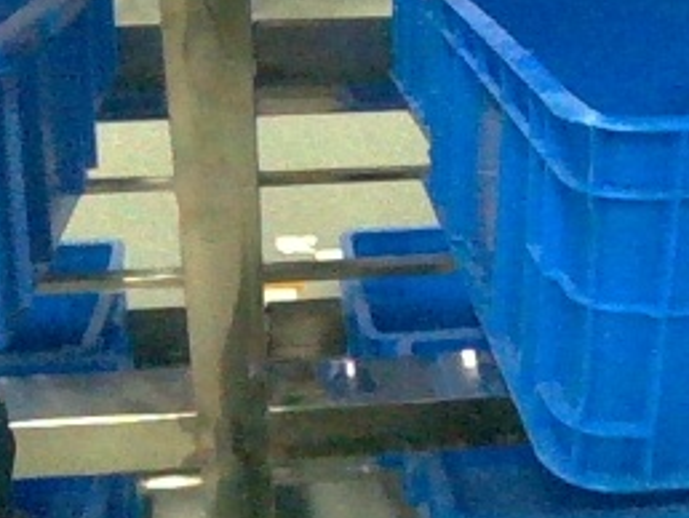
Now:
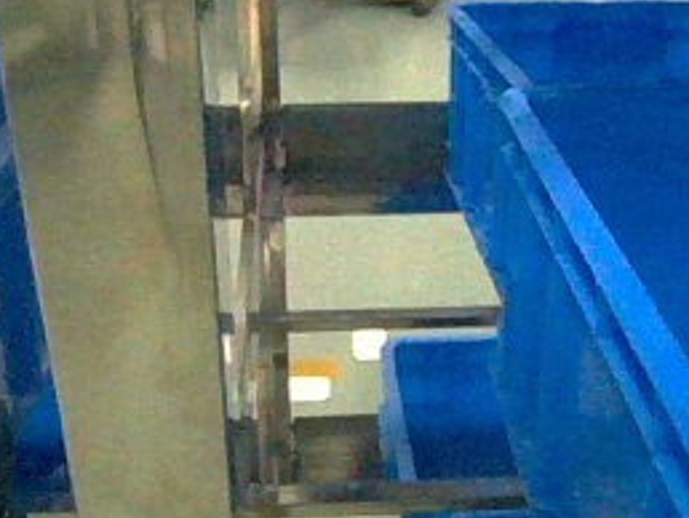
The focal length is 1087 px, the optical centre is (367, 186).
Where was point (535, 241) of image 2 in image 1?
[449, 51]
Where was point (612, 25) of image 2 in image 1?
out of view
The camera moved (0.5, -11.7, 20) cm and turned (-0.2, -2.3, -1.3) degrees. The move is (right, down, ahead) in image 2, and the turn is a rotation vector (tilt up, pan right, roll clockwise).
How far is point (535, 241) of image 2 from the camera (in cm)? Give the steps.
In image 1: (449, 51)
Lens distortion: small
Without the rotation = (449, 51) rotated by (0.2, 2.3, 1.3) degrees = (496, 49)
Shift in y = 49 − 241 = -192 px
Pixels from centre = 49 − 186 = -137 px
Depth = (focal length × move down − pixels from centre × move ahead) ÷ shift = (1087 × (-11.7) − (-137) × 20) ÷ (-192) = (-12717.9 − (-2740)) ÷ (-192) = -9977.9 ÷ (-192) = 52.0 cm
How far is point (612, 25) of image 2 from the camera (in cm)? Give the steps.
In image 1: out of view, so can't triangulate
Depth ≈ 100.0 cm
